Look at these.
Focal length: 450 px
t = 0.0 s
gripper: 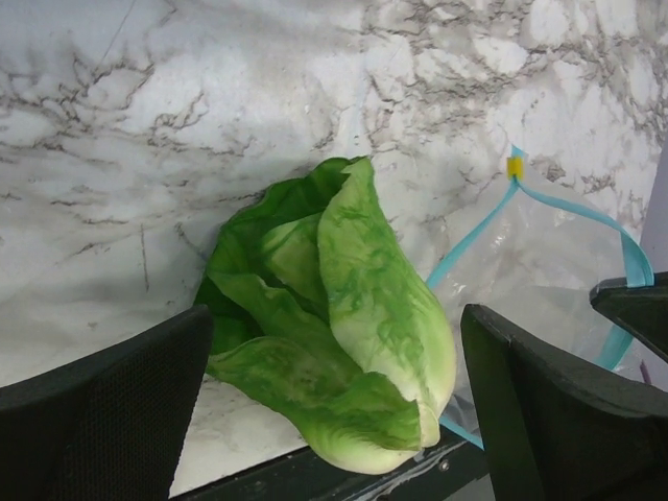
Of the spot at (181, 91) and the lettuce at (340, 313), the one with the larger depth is the spot at (181, 91).
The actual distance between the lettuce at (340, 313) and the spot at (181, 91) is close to 126 millimeters.
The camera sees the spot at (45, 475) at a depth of 70 millimeters.
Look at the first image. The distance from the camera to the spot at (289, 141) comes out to 250 millimeters.
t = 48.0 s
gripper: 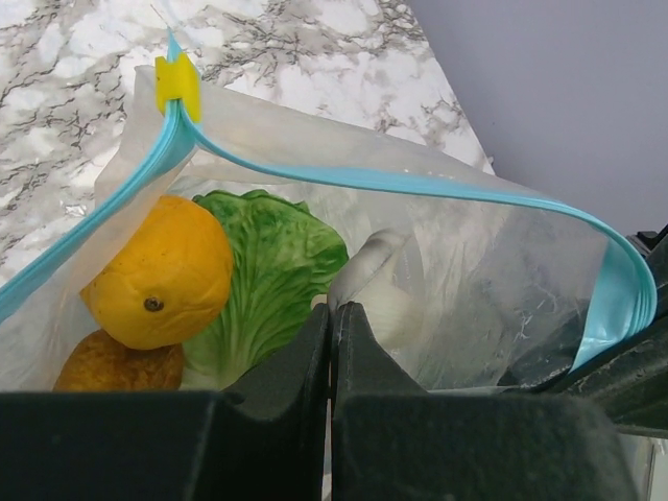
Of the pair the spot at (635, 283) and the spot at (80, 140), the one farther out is the spot at (80, 140).
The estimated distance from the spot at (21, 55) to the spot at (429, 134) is 411 millimeters.
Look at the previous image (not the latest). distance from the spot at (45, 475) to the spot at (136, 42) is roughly 178 millimeters
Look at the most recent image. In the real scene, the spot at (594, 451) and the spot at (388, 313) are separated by 130 millimeters, point to point.
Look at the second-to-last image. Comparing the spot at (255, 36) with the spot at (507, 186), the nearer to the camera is the spot at (255, 36).
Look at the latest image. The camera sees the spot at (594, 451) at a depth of 30 millimeters.
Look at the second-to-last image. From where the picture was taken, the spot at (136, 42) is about 194 millimeters away.
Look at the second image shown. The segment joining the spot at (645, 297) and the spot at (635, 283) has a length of 5 millimeters.
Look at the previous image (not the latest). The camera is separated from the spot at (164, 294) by 226 millimeters.
